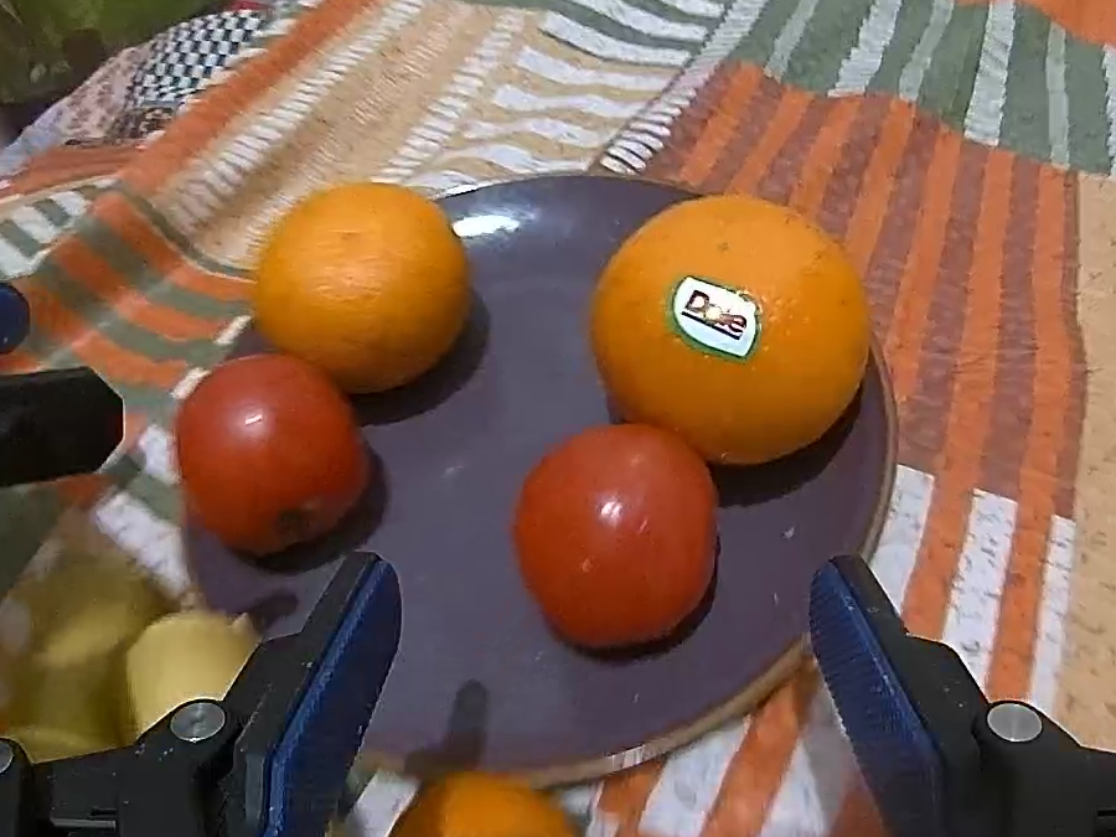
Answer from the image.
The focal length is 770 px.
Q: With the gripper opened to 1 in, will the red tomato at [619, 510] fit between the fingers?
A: No
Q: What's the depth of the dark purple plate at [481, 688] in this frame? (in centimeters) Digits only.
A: 16.1
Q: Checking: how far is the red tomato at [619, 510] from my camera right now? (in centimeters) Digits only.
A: 14.7
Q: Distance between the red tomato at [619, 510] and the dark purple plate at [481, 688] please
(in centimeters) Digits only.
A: 5.5
